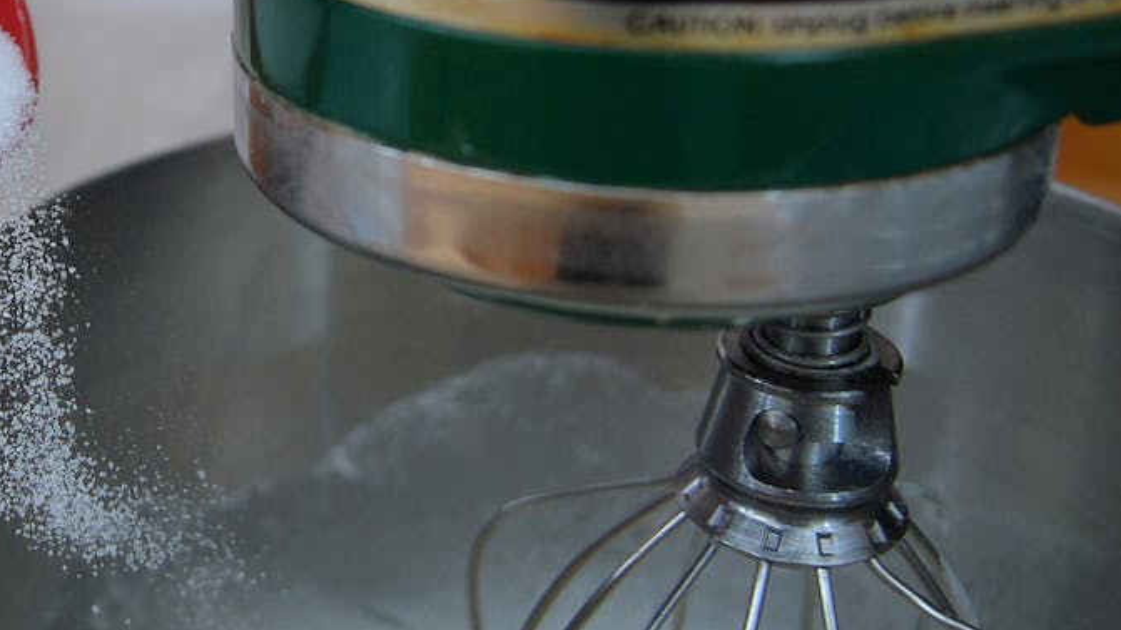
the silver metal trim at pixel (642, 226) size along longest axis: 3.8 inches
